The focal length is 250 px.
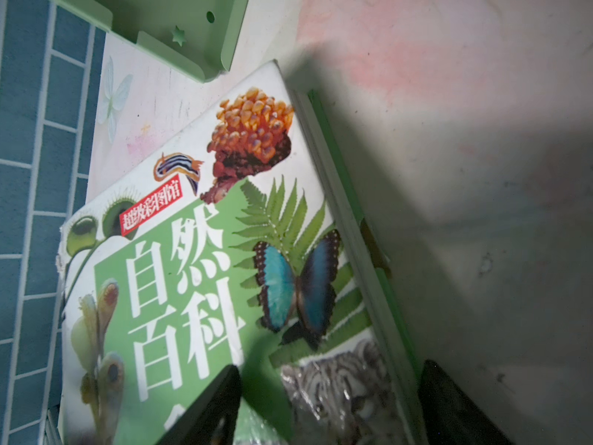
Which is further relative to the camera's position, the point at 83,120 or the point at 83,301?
the point at 83,120

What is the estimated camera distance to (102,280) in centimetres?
15.9

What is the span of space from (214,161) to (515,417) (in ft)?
0.499

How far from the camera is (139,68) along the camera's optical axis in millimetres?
305

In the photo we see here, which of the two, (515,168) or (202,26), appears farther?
(202,26)

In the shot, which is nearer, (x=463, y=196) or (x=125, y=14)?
(x=463, y=196)

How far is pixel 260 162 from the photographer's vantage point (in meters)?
0.112

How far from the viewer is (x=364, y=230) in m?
0.109

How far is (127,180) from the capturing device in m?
0.163

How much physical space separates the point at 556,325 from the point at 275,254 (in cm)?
9.7

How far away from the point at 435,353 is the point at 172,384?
0.115 metres

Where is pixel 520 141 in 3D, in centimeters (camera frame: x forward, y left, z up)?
(7.8, -7.7, 2.6)

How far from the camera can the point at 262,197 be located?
108mm

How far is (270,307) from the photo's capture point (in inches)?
3.80

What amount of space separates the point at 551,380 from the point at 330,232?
0.083 m

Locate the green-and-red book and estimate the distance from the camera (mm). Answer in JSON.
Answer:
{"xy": [195, 288], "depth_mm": 120}

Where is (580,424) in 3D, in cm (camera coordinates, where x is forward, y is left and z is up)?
(6.3, -8.5, -5.7)

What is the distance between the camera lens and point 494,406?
7.7cm
